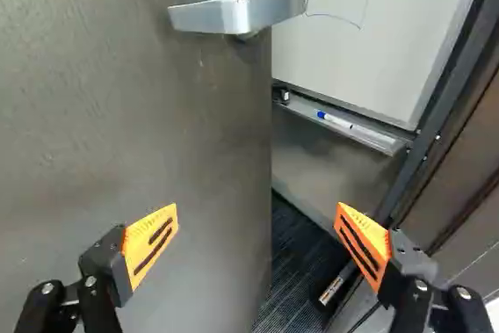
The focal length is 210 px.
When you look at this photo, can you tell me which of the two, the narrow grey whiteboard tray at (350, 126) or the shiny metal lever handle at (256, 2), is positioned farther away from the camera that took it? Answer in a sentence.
Out of the narrow grey whiteboard tray at (350, 126) and the shiny metal lever handle at (256, 2), the one further from the camera is the narrow grey whiteboard tray.
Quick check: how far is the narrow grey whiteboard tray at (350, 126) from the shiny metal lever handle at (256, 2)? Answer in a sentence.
The estimated distance from the shiny metal lever handle at (256, 2) to the narrow grey whiteboard tray at (350, 126) is 546 millimeters.
